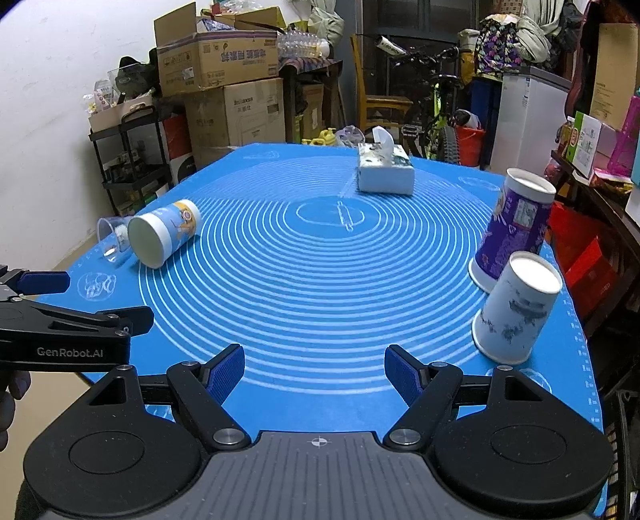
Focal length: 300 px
Range to point (440, 357)? Roughly is fine. Answer: Approximately 9 inches.
From the camera, how far is point (364, 419)? Roughly is fine. Answer: The depth is 8 inches.
Checking: how far is point (419, 281) from my camera right now? Roughly is fine. Answer: About 12 inches.
